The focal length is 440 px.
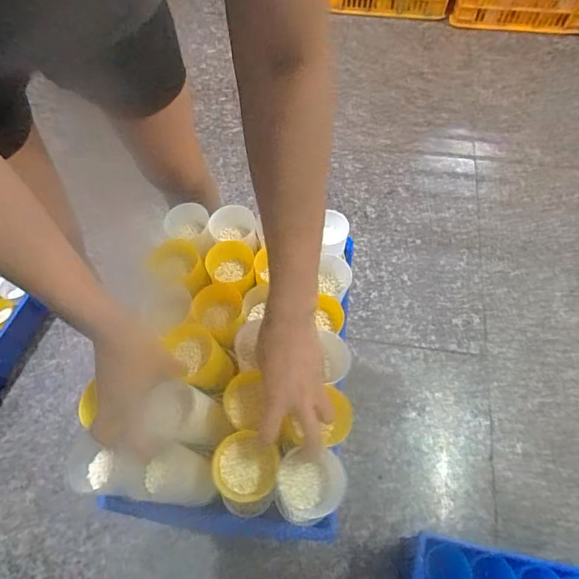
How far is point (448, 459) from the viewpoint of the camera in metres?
0.91

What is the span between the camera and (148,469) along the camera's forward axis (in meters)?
0.47

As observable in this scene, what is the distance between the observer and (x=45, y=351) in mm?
1007

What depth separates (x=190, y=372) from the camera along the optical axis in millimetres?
516

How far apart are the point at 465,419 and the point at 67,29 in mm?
955

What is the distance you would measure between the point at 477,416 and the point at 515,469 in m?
0.12

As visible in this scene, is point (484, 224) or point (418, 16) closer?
point (484, 224)

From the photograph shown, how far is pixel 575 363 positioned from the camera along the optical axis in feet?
3.27

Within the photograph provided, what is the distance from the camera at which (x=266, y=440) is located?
41.5 cm

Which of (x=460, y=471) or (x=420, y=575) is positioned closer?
(x=420, y=575)

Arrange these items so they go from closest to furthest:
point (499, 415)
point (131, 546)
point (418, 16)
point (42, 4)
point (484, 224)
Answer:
point (42, 4), point (131, 546), point (499, 415), point (484, 224), point (418, 16)

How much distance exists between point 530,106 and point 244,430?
1407 millimetres

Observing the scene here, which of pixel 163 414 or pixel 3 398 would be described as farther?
pixel 3 398

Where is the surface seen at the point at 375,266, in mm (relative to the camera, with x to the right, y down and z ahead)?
(209, -55, 1072)

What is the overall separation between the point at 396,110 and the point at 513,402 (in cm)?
90.7

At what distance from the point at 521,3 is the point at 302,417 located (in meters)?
1.73

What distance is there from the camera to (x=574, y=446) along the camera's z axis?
936mm

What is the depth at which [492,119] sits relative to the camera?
133.9 cm

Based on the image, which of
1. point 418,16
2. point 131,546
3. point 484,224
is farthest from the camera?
point 418,16

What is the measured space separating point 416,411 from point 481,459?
6.55 inches

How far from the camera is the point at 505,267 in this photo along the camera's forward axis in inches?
43.08

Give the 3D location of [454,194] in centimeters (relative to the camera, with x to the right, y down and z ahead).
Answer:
(45.0, -25.9, 119.3)

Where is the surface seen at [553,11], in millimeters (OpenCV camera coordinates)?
(906, -953, 1505)
